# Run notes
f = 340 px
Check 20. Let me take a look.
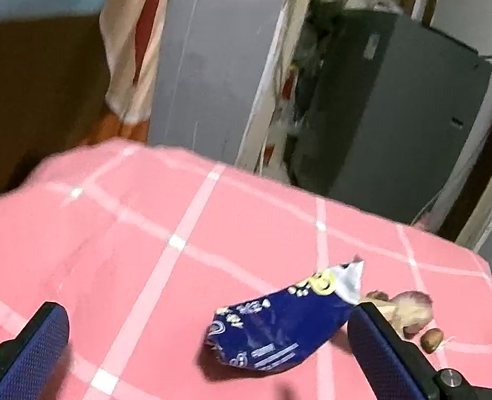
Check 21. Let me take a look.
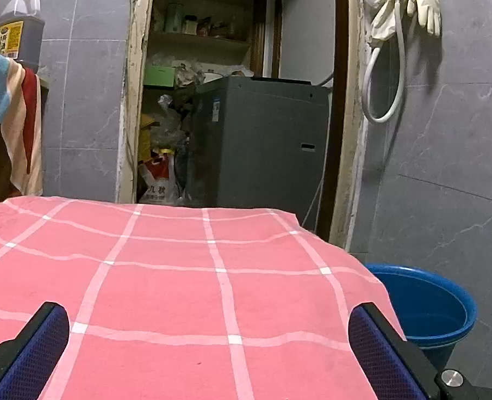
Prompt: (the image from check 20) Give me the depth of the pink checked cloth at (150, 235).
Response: 192 millimeters

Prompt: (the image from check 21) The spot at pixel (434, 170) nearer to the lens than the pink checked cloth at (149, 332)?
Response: nope

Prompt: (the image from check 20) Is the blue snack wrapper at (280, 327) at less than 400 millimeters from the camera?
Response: yep

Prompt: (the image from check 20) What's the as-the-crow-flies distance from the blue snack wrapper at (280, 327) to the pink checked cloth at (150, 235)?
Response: 93 millimeters

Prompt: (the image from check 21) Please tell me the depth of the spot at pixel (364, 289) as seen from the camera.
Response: 310 millimeters

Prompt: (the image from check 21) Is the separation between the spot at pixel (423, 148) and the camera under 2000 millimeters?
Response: yep

